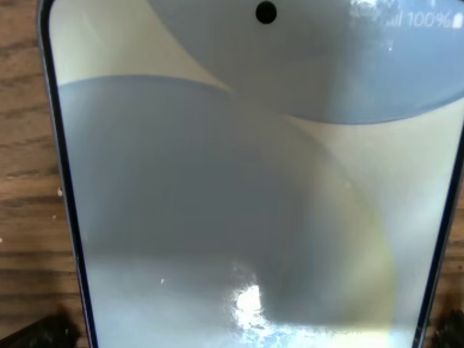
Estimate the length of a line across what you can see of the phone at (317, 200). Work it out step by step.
True span ≈ 7.5 cm
Endpoints: (66, 200), (455, 200)
Apparent span = 455 - 66 = 389 px
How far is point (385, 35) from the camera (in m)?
0.062
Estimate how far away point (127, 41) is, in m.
0.063
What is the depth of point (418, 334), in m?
0.087
